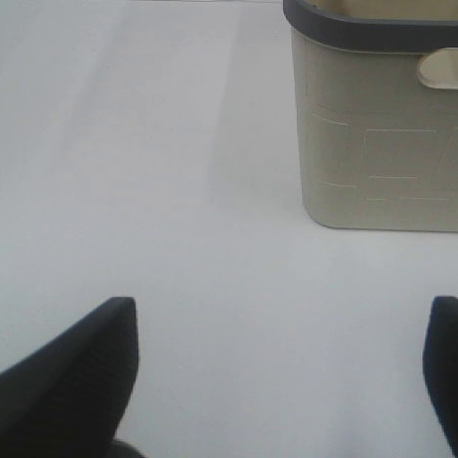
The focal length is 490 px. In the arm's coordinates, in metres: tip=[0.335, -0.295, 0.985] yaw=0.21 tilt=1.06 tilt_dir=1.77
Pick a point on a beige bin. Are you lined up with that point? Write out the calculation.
Beige bin: at (446, 96)
Where the gripper would land if it went straight down: below the picture
Gap right in the picture: about 0.106 m
Gap up in the picture: about 0.190 m
Picture right, in the arm's axes = (cos(yaw), sin(yaw)) = (cos(0.21), sin(0.21)) = (0.978, 0.208)
Picture up, in the arm's axes = (-sin(yaw), cos(yaw)) = (-0.208, 0.978)
Move = gap right * picture right + gap up * picture up = 0.106 * (0.978, 0.208) + 0.190 * (-0.208, 0.978) = (0.064, 0.208) m
New position = tip + move = (0.335, -0.295) + (0.064, 0.208) = (0.399, -0.087) m
Length of the move = sqrt(0.064^2 + 0.208^2) = 0.218 m
Lined up (within 0.02 m)? 0.218 >= 0.02, so no
